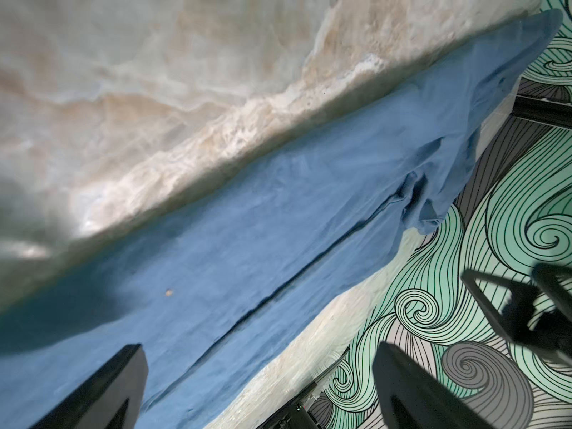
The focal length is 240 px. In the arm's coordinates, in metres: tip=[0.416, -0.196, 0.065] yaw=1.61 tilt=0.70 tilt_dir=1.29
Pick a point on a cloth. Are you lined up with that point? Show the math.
Cloth: pixel (213, 285)
Spot straight below the gripper: (204, 278)
Error right in the picture ≈ 0.004 m
Error up in the picture ≈ -0.009 m
Picture right, in the arm's axes = (cos(yaw), sin(yaw)) = (cos(1.61), sin(1.61)) = (-0.039, 0.999)
Picture up, in the arm's axes = (-sin(yaw), cos(yaw)) = (-0.999, -0.039)
Move = error right × picture right + error up × picture up = 0.004 × (-0.039, 0.999) + (-0.009) × (-0.999, -0.039) = (0.009, 0.004) m
Goal = tip + move = (0.416, -0.196) + (0.009, 0.004) = (0.425, -0.192) m
Length of the move = √(0.009² + 0.004²) = 0.010 m
Lined up (within 0.02 m)? 0.010 < 0.02, so yes
